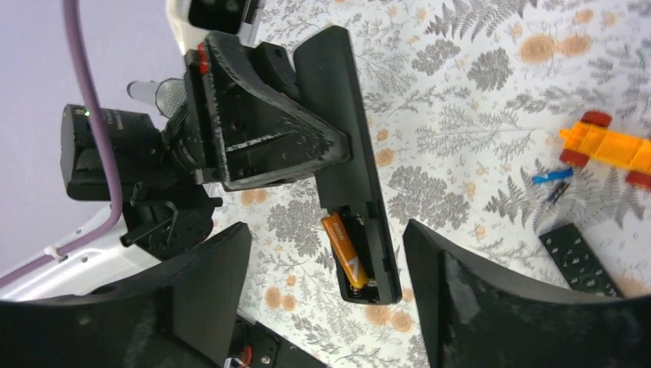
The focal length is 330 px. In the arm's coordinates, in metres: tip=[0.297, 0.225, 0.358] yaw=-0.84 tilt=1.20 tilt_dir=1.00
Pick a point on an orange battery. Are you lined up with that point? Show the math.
Orange battery: pixel (333, 225)
Spot straight below the gripper: (362, 234)
Gap right in the image ≈ -0.014 m
Gap up in the image ≈ 0.006 m
Image right, in the arm's axes = (cos(yaw), sin(yaw)) = (cos(-0.84), sin(-0.84)) = (0.667, -0.745)
Image up, in the arm's axes = (-sin(yaw), cos(yaw)) = (0.745, 0.667)
Move = gap right * image right + gap up * image up = -0.014 * (0.667, -0.745) + 0.006 * (0.745, 0.667) = (-0.005, 0.014) m
Goal = tip + move = (0.297, 0.225) + (-0.005, 0.014) = (0.292, 0.239) m
Length of the move = sqrt((-0.005)^2 + 0.014^2) = 0.015 m
Lined up (within 0.02 m)? 0.015 < 0.02, so yes
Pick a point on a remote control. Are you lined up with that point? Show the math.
Remote control: pixel (577, 262)
Spot straight below the gripper: (362, 234)
Gap right in the image ≈ 0.096 m
Gap up in the image ≈ -0.012 m
Image right, in the arm's axes = (cos(yaw), sin(yaw)) = (cos(-0.84), sin(-0.84)) = (0.667, -0.745)
Image up, in the arm's axes = (-sin(yaw), cos(yaw)) = (0.745, 0.667)
Move = gap right * image right + gap up * image up = 0.096 * (0.667, -0.745) + (-0.012) * (0.745, 0.667) = (0.055, -0.080) m
Goal = tip + move = (0.297, 0.225) + (0.055, -0.080) = (0.352, 0.145) m
Length of the move = sqrt(0.055^2 + (-0.080)^2) = 0.097 m
Lined up (within 0.02 m)? 0.097 >= 0.02, so no
